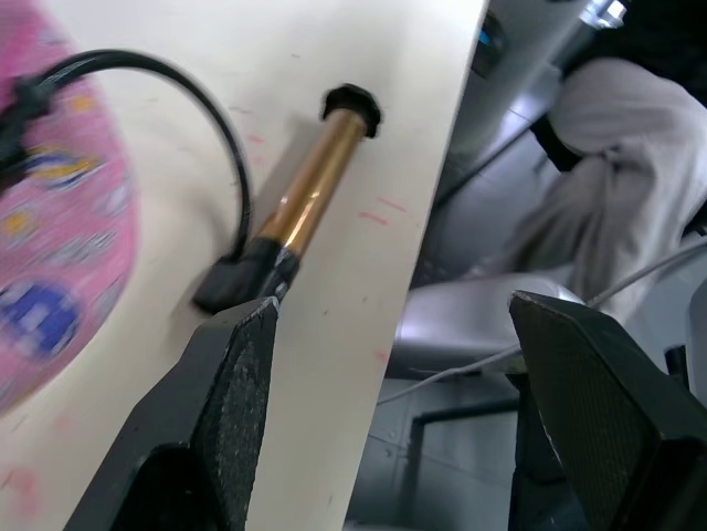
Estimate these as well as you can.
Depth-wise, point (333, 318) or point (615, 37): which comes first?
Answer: Between point (333, 318) and point (615, 37), the lens is nearest to point (333, 318).
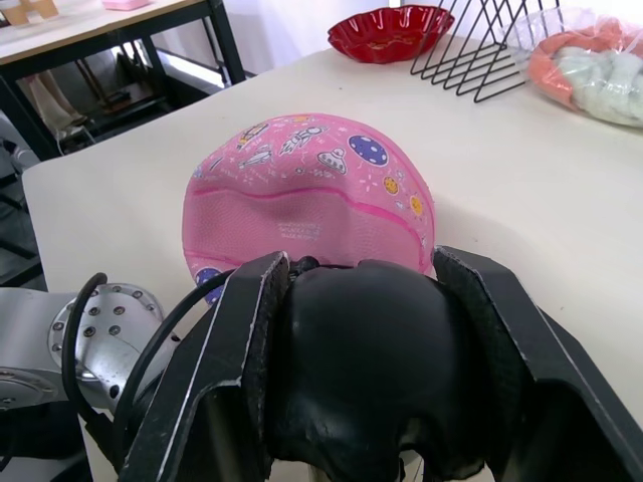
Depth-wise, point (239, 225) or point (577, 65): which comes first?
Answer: Between point (239, 225) and point (577, 65), the lens is nearest to point (239, 225).
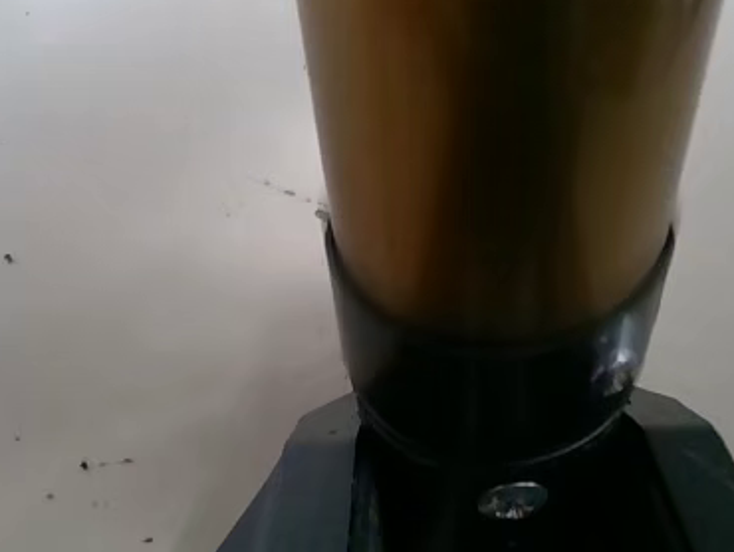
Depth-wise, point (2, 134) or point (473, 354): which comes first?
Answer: Between point (2, 134) and point (473, 354), the lens is nearest to point (473, 354).
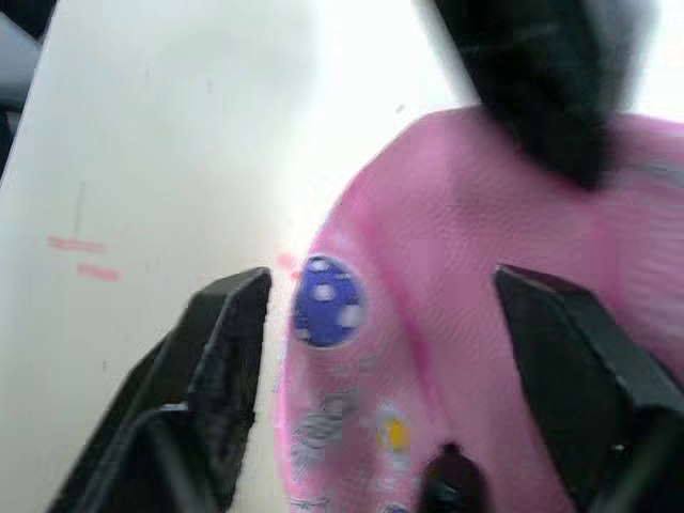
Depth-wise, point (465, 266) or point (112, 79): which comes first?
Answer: Between point (465, 266) and point (112, 79), the lens is nearest to point (465, 266).
